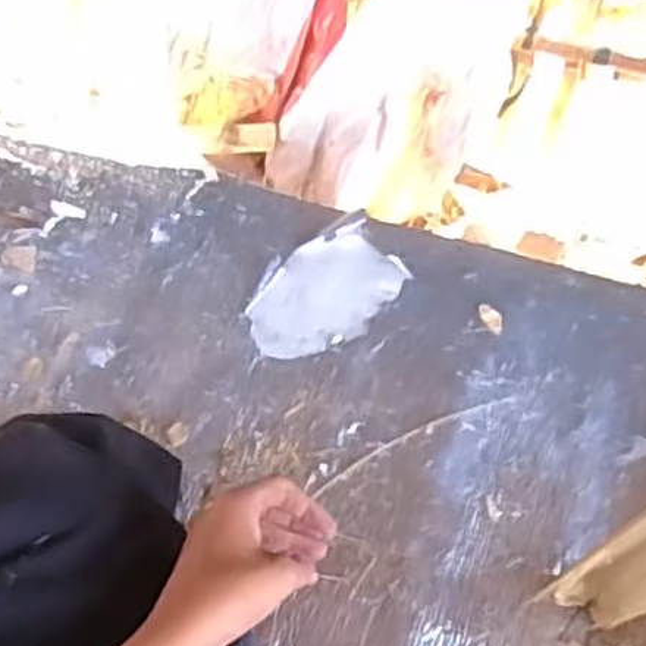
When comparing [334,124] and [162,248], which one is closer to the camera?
[162,248]

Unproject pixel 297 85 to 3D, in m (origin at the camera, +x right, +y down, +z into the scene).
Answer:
(-0.040, -0.348, 1.371)

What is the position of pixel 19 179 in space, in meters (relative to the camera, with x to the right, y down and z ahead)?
(-0.305, -0.144, 0.906)

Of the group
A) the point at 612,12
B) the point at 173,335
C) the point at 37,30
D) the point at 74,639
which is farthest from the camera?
the point at 37,30

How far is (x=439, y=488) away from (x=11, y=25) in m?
1.465

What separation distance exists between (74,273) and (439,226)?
0.878 m

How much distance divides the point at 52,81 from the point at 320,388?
1268mm

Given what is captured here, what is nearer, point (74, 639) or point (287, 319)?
point (74, 639)

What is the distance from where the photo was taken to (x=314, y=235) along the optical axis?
88.2 centimetres

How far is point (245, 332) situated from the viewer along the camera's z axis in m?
0.814

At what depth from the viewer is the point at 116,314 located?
816 millimetres

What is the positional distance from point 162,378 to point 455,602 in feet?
1.003

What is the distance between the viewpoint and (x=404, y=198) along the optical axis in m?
1.499

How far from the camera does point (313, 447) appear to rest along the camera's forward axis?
74.5 centimetres

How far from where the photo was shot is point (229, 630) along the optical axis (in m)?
0.523

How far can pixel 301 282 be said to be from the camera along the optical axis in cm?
84.8

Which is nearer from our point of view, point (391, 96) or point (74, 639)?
point (74, 639)

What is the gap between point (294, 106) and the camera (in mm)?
1390

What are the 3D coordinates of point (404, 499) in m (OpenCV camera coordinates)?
(0.063, 0.139, 0.717)

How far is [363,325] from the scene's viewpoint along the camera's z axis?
32.20 inches

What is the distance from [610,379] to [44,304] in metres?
0.500

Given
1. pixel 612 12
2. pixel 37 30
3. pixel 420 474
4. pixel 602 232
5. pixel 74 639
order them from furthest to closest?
pixel 37 30, pixel 602 232, pixel 612 12, pixel 420 474, pixel 74 639

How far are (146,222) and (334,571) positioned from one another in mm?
392
